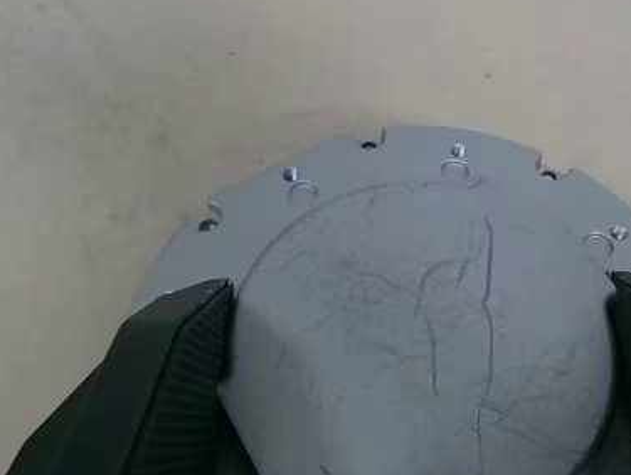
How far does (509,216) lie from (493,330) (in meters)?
0.019

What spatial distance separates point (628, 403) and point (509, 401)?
17 millimetres

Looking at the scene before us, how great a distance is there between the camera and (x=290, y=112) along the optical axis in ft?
0.548

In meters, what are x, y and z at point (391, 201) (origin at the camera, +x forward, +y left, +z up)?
(0.102, -0.012, 0.005)

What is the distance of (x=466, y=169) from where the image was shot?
10.9cm

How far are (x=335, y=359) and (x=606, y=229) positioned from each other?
49mm

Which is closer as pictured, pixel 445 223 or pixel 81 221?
pixel 445 223

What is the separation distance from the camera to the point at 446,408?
0.084 m

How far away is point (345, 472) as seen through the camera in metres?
0.080

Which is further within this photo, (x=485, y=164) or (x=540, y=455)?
(x=485, y=164)

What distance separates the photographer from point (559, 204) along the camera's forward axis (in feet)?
0.346

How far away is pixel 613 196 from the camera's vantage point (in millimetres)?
108

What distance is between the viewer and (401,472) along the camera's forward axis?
80mm

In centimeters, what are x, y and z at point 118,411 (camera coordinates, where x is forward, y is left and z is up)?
(6.5, 1.9, -1.7)

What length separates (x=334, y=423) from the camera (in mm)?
84

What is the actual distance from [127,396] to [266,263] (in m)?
0.036

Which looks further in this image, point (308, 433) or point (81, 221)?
point (81, 221)

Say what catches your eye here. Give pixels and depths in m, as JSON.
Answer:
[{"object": "lid", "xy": [423, 371], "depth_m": 0.087}]
